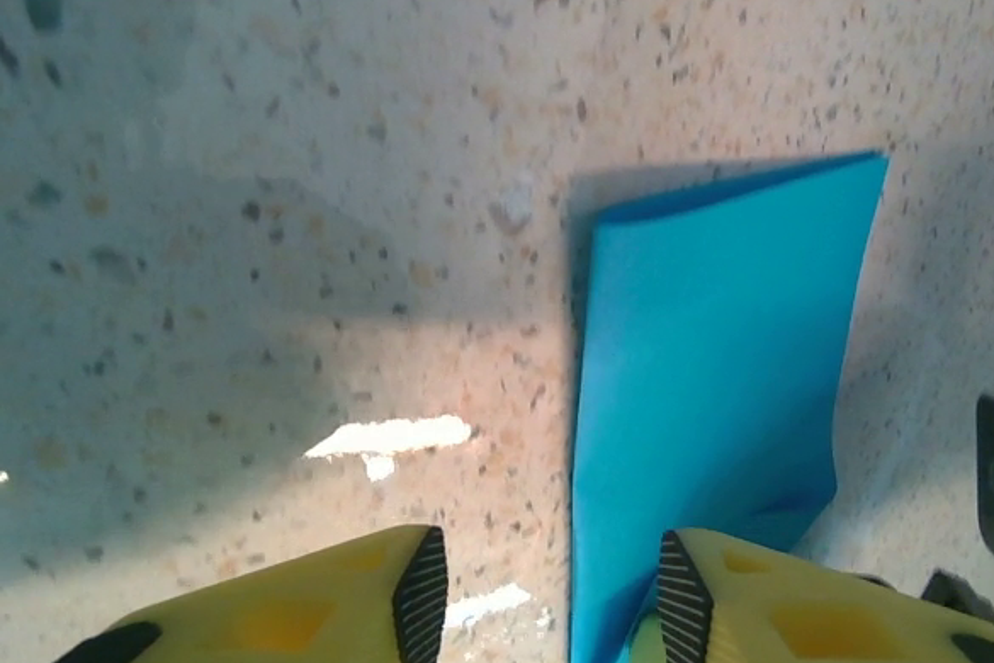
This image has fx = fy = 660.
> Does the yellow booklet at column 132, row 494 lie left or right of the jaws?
No yellow booklet in this image
> Where in the image can you see the paper sheet?
column 714, row 366
